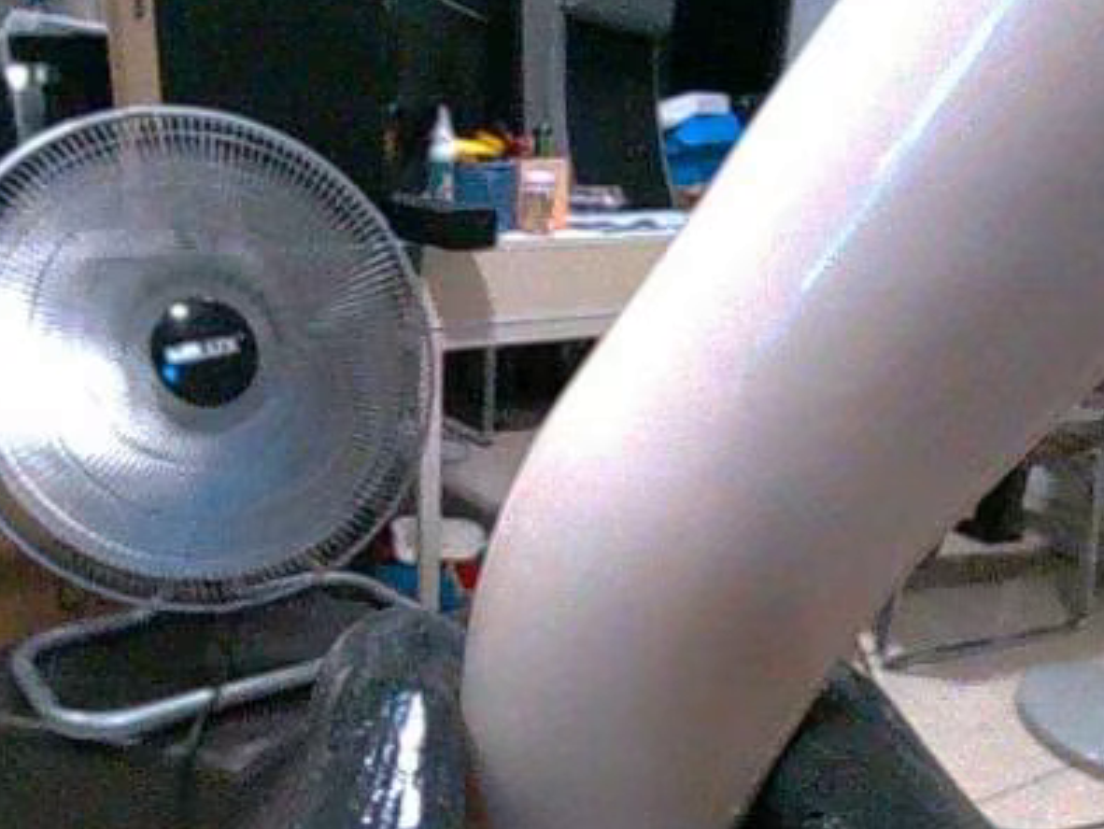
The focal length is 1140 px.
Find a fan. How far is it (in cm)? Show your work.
Pixel: (180, 323)
Opposite edges: (101, 116), (282, 687)
Span in pixels = sqrt((282 - 101)^2 + (687 - 116)^2) = 599 px
Physical span: about 49.2 cm
Distance from the camera = focal length * physical span / span in pixels = 1140 * 49.2 / 599 = 93.6 cm
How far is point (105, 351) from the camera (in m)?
0.923
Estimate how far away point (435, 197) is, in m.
1.233
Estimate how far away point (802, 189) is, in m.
0.060
